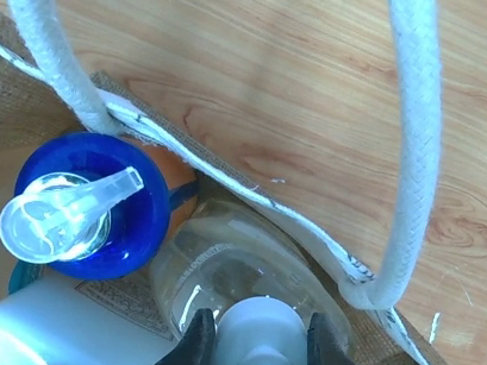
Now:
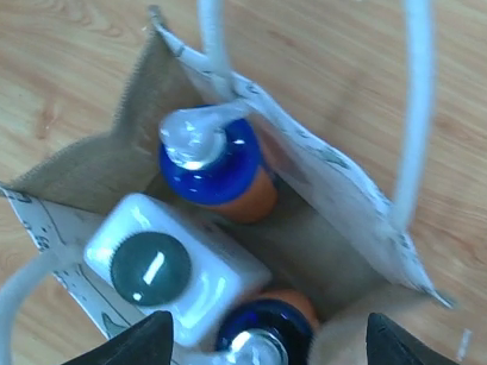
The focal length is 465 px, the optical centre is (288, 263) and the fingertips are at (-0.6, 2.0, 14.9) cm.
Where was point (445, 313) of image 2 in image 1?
[412, 299]
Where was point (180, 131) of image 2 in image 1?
[33, 233]
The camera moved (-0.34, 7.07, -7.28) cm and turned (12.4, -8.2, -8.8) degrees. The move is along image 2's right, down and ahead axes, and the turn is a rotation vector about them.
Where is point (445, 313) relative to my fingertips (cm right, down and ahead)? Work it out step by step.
Match in image 1: (412, 299)
Lens distortion: small
Without the rotation = (412, 299) rotated by (-12.4, 8.2, 8.8) degrees = (479, 434)
Disparity in y = 434 - 313 = 121 px
Pixels from centre = 434 - 263 = 171 px
Depth = (focal length * move down - pixels from centre * move ahead) / disparity = (465 * 7.07 - 171 * (-7.28)) / 121 = (3287.55 - (-1244.88)) / 121 = 4532.43 / 121 = 37.5 cm
Right of the camera = (x - centre x) * depth / focal length = (445 - 288) * 37.5 / 465 = 12.7 cm
Down from the camera = (y - centre y) * depth / focal length = (313 - 263) * 37.5 / 465 = 4.0 cm
Offset = (right, down, depth) - fingertips = (12.7, 4.0, 37.5) - (-0.6, 2.0, 14.9) = (13.3, 2.0, 22.6) cm
Is that point where the fingertips would close? no
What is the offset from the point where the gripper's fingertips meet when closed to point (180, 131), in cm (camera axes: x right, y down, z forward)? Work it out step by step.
Match in image 1: (33, 233)
Lens distortion: small
Without the rotation = (33, 233) rotated by (-12.4, 8.2, 8.8) degrees = (113, 301)
Disparity in y = 301 - 131 = 170 px
Pixels from centre = 301 - 263 = 38 px
Depth = (focal length * move down - pixels from centre * move ahead) / disparity = (465 * 7.07 - 38 * (-7.28)) / 170 = (3287.55 - (-276.64)) / 170 = 3564.19 / 170 = 21.0 cm
Right of the camera = (x - centre x) * depth / focal length = (180 - 288) * 21.0 / 465 = -4.9 cm
Down from the camera = (y - centre y) * depth / focal length = (131 - 263) * 21.0 / 465 = -6.0 cm
Offset = (right, down, depth) - fingertips = (-4.9, -6.0, 21.0) - (-0.6, 2.0, 14.9) = (-4.3, -8.0, 6.1) cm
Is that point where the fingertips would close? no
